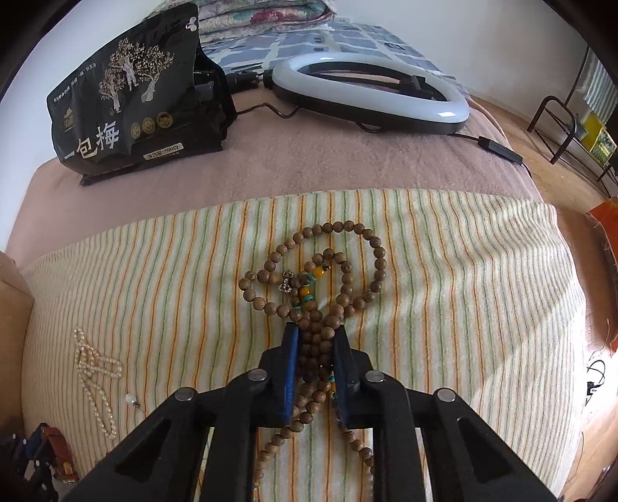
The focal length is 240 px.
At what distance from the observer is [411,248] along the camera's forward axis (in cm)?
13.8

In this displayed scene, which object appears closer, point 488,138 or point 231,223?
point 231,223

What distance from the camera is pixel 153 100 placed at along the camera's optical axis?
130 mm

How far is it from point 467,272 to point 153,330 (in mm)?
202

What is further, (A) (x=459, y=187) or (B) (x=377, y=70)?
(B) (x=377, y=70)

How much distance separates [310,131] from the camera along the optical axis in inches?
7.63

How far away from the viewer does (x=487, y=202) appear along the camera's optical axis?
0.154 meters

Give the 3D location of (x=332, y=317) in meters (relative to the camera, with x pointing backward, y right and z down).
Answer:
(-0.113, 0.010, 0.023)

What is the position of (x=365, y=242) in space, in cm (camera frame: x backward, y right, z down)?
(-14.0, 3.3, -1.6)

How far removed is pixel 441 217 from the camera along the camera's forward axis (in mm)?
147

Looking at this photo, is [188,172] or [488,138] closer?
[188,172]

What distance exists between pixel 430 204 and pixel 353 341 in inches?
4.35

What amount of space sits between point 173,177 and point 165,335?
14.2 cm

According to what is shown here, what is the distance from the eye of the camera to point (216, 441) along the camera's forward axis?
46 mm

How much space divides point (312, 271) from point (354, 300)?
2.8 cm

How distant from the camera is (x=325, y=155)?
0.589 ft

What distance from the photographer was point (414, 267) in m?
0.132
